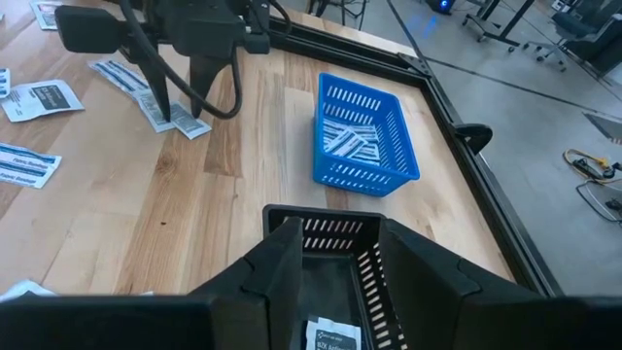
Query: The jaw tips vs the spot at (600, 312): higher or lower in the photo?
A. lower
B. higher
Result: B
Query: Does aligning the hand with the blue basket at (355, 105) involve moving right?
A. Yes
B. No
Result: A
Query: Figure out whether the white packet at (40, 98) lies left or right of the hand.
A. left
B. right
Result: A
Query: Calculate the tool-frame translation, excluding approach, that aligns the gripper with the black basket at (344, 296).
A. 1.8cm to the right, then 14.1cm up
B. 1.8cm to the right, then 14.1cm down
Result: B
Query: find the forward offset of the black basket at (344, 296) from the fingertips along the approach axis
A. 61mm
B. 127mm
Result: B
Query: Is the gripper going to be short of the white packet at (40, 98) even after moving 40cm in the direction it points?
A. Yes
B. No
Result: B
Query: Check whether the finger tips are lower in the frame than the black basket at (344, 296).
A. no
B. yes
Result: A
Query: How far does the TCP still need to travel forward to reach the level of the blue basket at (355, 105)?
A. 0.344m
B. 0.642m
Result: A
